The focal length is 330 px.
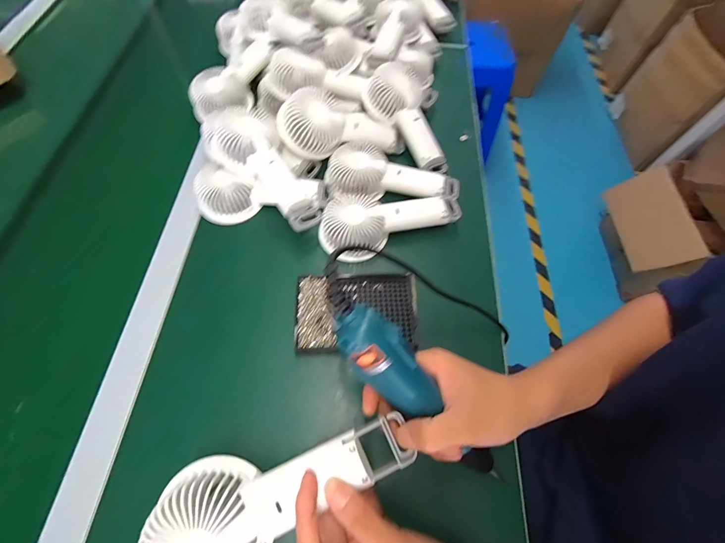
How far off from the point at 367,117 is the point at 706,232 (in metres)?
1.239

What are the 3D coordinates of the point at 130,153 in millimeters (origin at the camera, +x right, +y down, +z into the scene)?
(-640, -326, 914)

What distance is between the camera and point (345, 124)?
1.515ft

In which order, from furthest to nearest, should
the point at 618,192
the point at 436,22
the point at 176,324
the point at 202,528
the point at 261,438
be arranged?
the point at 618,192
the point at 436,22
the point at 176,324
the point at 261,438
the point at 202,528

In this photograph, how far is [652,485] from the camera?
0.268 meters

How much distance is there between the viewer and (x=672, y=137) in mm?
1325

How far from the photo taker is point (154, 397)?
408 millimetres

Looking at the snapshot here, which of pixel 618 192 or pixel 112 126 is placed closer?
pixel 112 126

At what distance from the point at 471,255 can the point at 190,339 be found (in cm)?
41.3

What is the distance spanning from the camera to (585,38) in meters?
1.802

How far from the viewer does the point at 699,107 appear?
3.913 ft

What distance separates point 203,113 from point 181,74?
2.361 ft

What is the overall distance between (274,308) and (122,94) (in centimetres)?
80.5

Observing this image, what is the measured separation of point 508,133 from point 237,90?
4.704ft

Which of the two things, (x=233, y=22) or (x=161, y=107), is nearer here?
(x=233, y=22)

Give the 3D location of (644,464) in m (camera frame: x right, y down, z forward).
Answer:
(0.236, 0.162, 0.277)

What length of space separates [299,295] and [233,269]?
207 mm

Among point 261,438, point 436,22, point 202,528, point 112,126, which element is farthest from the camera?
point 112,126

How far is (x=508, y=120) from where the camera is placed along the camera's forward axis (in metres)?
1.578

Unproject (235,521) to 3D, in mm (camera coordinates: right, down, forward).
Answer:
(-86, 170, 225)

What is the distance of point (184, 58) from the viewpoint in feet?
3.452

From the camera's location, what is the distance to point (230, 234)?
535 mm

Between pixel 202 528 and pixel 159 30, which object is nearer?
pixel 202 528
